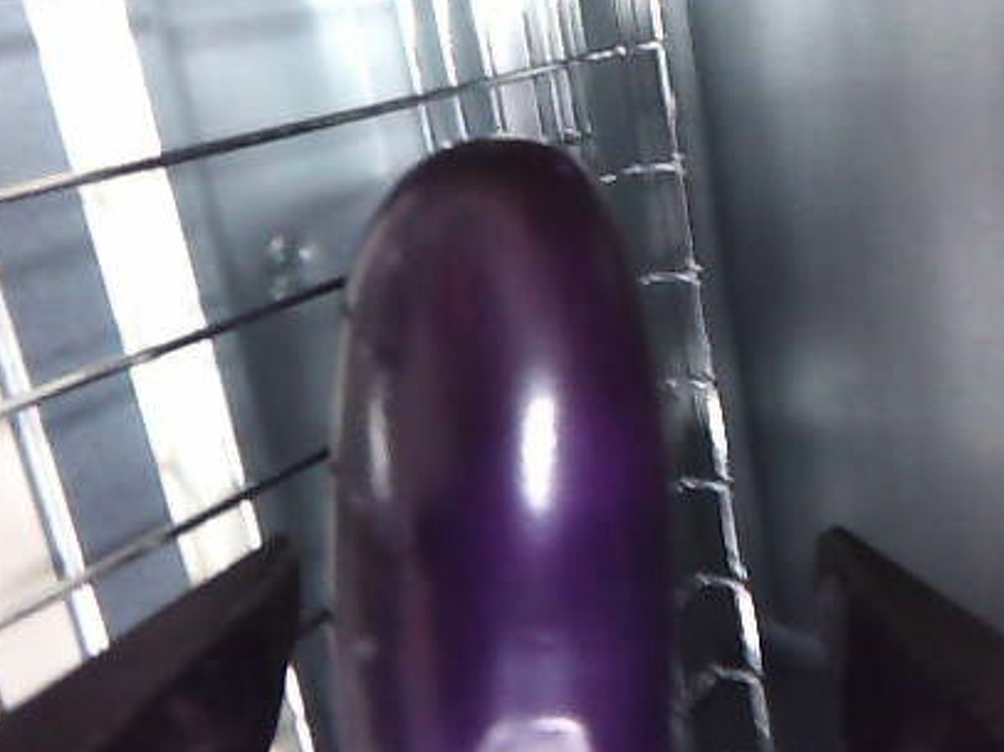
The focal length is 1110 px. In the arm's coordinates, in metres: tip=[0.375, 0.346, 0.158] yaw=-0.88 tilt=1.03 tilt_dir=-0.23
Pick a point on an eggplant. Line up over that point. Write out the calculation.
Eggplant: pixel (500, 577)
Where the gripper would land: (565, 568)
Gap right in the image ≈ -0.012 m
Gap up in the image ≈ 0.000 m
Image right, in the arm's axes = (cos(yaw), sin(yaw)) = (cos(-0.88), sin(-0.88)) = (0.637, -0.771)
Image up, in the arm's axes = (-sin(yaw), cos(yaw)) = (0.771, 0.637)
Move = gap right · image right + gap up · image up = -0.012 · (0.637, -0.771) + 0.000 · (0.771, 0.637) = (-0.008, 0.009) m
Goal = tip + move = (0.375, 0.346) + (-0.008, 0.009) = (0.367, 0.355) m
Distance to move = √((-0.008)² + 0.009²) = 0.012 m
Lined up before moving (within 0.02 m)? 0.012 < 0.02, so yes
